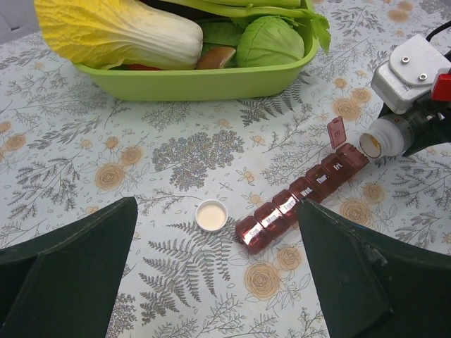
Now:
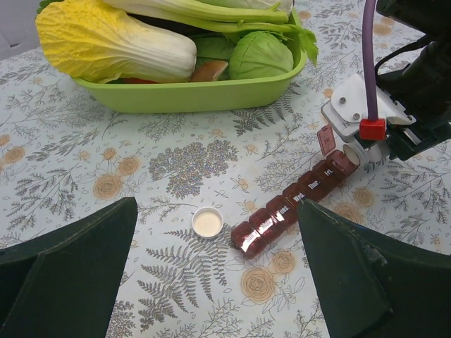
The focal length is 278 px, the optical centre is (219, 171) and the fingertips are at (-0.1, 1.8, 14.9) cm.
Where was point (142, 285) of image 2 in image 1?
[144, 278]
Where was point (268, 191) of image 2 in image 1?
[275, 184]
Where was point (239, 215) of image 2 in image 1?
[245, 208]
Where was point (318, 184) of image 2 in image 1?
[327, 178]
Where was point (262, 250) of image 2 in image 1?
[267, 245]
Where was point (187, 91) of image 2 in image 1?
[193, 78]
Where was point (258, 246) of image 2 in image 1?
[263, 242]
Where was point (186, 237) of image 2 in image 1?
[190, 230]
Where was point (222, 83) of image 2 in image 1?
[229, 71]
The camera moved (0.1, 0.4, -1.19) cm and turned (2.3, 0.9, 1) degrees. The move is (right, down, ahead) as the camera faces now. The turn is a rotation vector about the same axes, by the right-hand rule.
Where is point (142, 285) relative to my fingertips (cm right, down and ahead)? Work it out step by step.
Same point in image 1: (144, 278)
Lens distortion: small
With the camera's turn undone = (144, 278) rotated by (-2.3, -0.9, -1) degrees = (140, 293)
Disparity in y = 293 - 285 = 8 px, too small to triangulate
Estimated depth ≈ 31.8 cm
Right of the camera ≈ -8.9 cm
Down from the camera ≈ 13.2 cm
From the fingertips = (right, down, depth) - fingertips = (-8.9, 13.2, 31.8) - (-0.1, 1.8, 14.9) = (-8.8, 11.4, 16.9) cm
Would closing now pinch that exact spot? no
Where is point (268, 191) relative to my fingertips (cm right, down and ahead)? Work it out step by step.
Same point in image 1: (275, 184)
Lens distortion: small
With the camera's turn undone = (275, 184) rotated by (-2.3, -0.9, -1) degrees = (271, 194)
Disparity in x = 271 - 268 = 3 px, too small to triangulate
Estimated depth ≈ 38.0 cm
Right of the camera = (x - centre x) × depth / focal length = (268 - 219) × 38.0 / 278 = 6.7 cm
Down from the camera = (y - centre y) × depth / focal length = (191 - 171) × 38.0 / 278 = 2.7 cm
From the fingertips = (right, down, depth) - fingertips = (6.7, 2.7, 38.0) - (-0.1, 1.8, 14.9) = (6.8, 0.9, 23.1) cm
Would closing now pinch that exact spot? no
